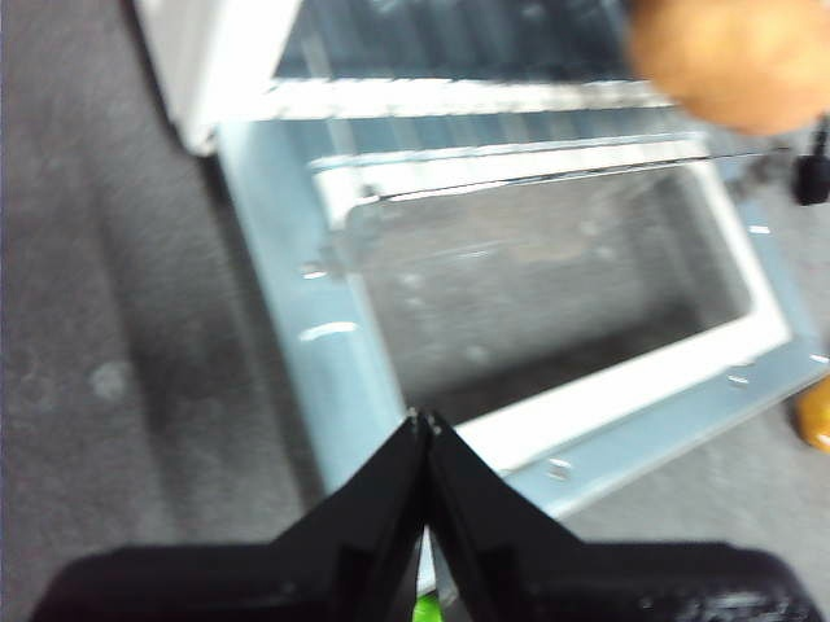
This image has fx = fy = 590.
Give me the in-plane correction for aiming the gripper at the potato at column 739, row 57.
Answer:
Move the gripper 11.8 cm to the right and 8.3 cm up.
Does the TCP fall short of the potato at column 739, row 57 after 8 cm along its heading? Answer yes or no.
Answer:
Yes.
